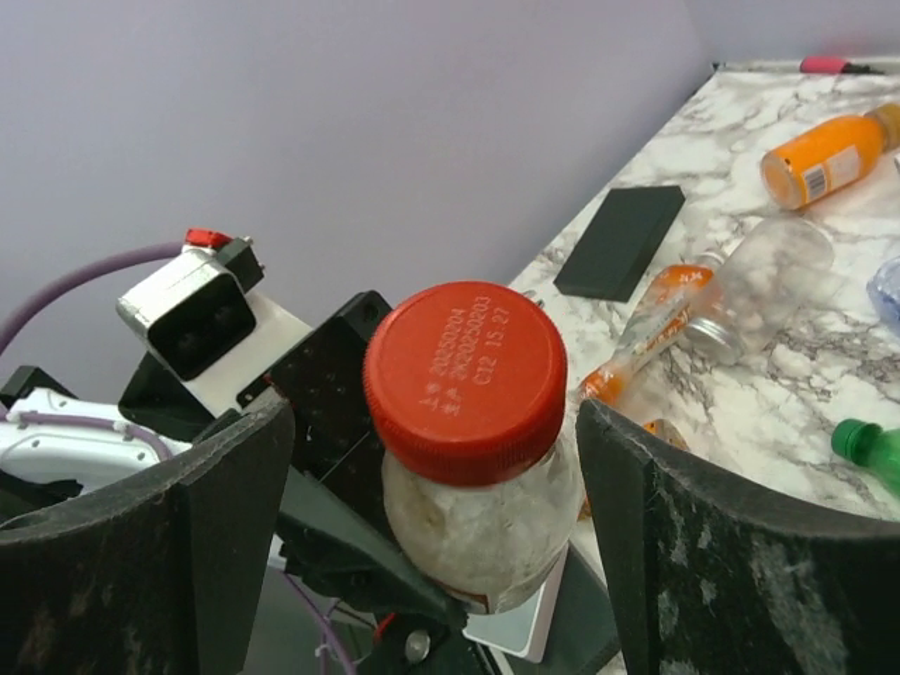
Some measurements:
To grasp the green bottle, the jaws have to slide right.
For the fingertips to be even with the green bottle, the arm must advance 4.2 inches.
